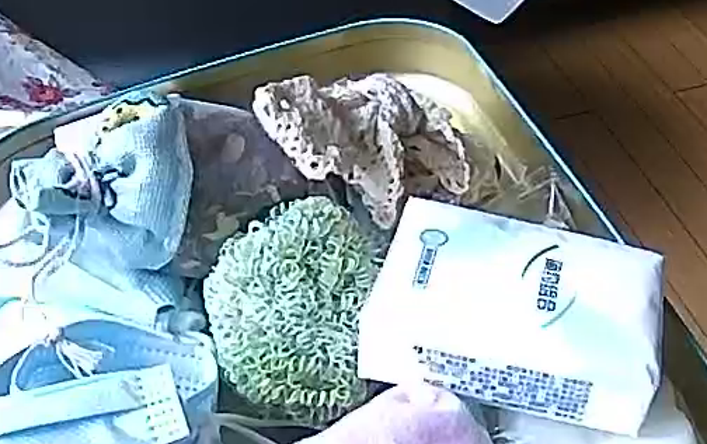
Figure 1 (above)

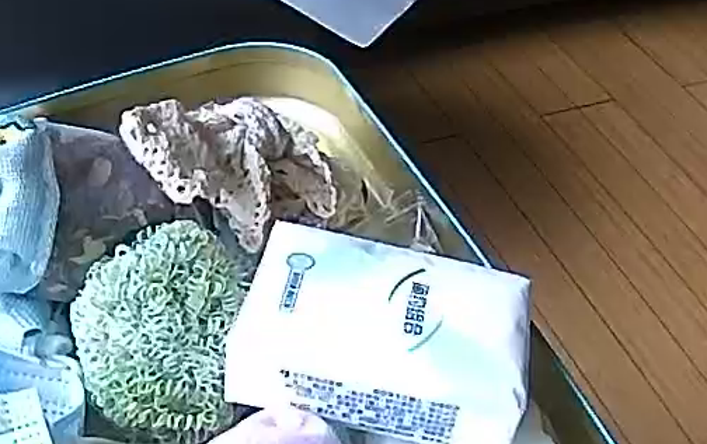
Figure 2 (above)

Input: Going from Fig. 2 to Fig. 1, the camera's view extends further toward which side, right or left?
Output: Left.
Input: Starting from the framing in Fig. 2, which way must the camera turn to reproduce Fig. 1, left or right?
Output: Left.
